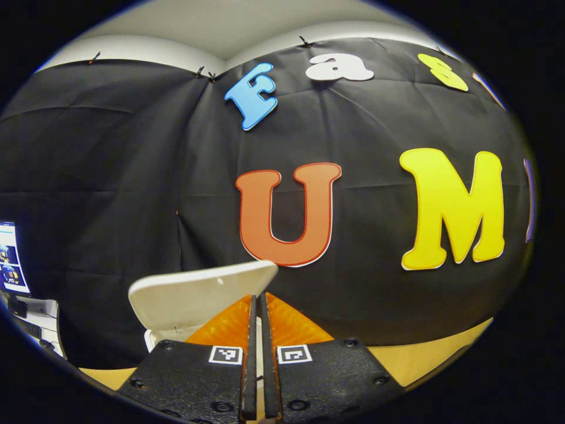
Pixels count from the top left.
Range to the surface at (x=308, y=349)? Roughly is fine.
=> Close to 6 cm.
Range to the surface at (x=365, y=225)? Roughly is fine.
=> Close to 39 cm.
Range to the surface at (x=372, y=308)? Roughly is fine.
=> Close to 36 cm.
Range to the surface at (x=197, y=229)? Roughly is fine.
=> Close to 57 cm.
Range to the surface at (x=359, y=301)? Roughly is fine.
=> Close to 38 cm.
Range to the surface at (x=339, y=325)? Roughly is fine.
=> Close to 39 cm.
